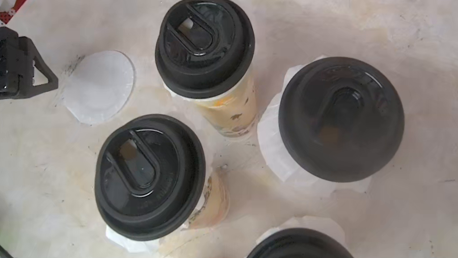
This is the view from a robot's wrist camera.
1. Hey, which is nearer the camera, the cup at (206, 40) or the black lid at (149, 184)?
The black lid is closer to the camera.
2. To pick up the black lid at (149, 184), how wide is it across?
Maybe 3.2 inches.
